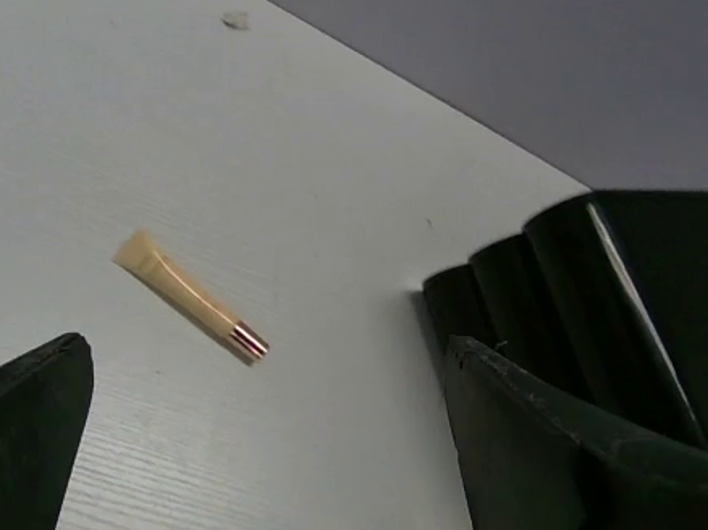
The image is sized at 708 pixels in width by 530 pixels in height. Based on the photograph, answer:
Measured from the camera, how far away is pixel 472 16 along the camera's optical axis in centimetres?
62.5

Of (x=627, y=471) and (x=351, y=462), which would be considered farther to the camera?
(x=351, y=462)

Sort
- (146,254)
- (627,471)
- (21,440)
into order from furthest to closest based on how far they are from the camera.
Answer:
(146,254)
(21,440)
(627,471)

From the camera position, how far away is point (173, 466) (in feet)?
1.301

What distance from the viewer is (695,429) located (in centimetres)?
39.0

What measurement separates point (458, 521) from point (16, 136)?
0.436m

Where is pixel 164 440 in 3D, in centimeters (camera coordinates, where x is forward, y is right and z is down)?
(40.0, -12.3, 11.4)

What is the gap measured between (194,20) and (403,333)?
0.337 meters

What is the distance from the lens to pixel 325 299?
0.515 meters

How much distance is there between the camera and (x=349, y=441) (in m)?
0.473

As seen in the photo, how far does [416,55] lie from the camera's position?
0.670m

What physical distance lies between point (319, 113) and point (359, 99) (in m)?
0.059

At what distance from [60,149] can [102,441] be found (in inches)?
8.42

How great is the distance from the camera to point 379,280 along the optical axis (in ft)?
1.814

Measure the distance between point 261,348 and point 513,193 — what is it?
0.371 m

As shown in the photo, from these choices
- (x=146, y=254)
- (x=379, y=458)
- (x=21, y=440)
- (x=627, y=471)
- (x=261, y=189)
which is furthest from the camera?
(x=261, y=189)

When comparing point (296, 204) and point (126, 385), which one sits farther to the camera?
point (296, 204)

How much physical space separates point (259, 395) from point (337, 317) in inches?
3.86

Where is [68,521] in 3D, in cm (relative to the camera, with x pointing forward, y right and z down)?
(35.1, -16.6, 15.0)

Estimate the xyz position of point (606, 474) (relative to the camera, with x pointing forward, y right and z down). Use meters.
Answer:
(0.075, 0.029, 0.024)

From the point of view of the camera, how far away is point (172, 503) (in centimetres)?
38.6

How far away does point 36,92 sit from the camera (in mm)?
453

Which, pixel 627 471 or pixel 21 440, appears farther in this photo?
pixel 21 440
